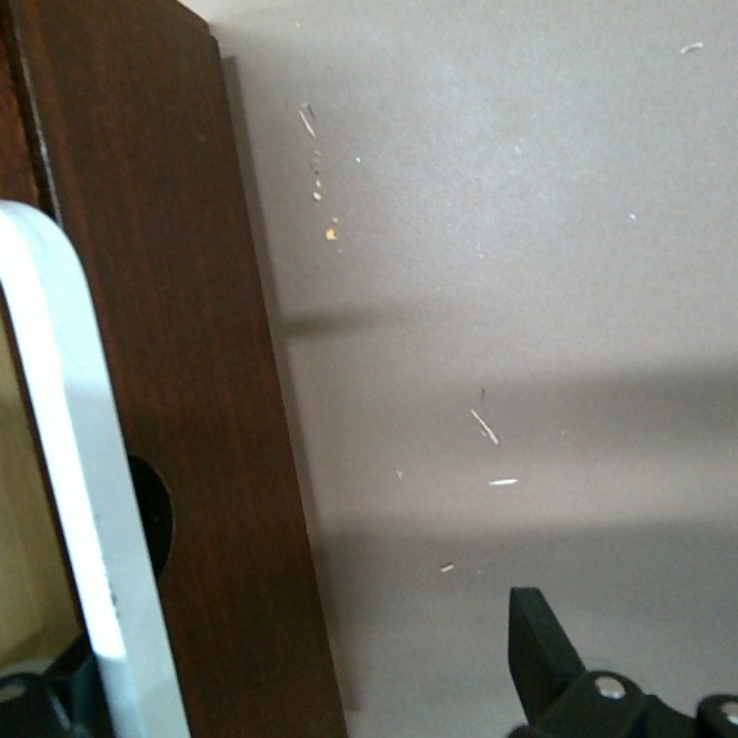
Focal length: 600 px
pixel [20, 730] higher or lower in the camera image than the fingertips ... lower
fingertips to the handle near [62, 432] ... 0.090 m
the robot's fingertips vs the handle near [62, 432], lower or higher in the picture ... lower
